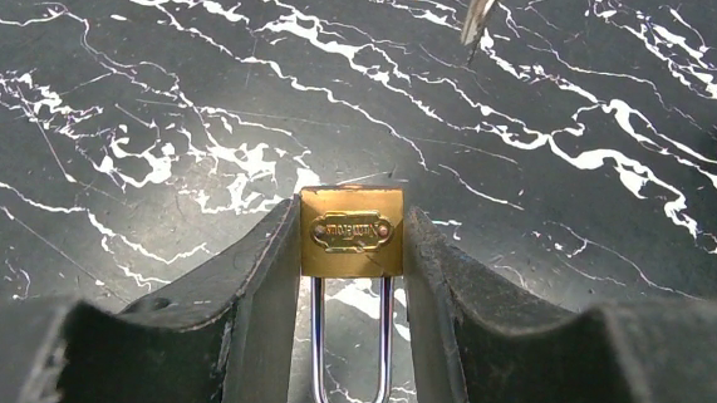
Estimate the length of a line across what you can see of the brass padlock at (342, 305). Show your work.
Physical size ~ 2.5 cm
Endpoints: (312, 305), (392, 305)
Size in the image = 392 - 312 = 80 px
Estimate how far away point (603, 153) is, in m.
0.30
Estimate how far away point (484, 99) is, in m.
0.32
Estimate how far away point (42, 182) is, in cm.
26.5
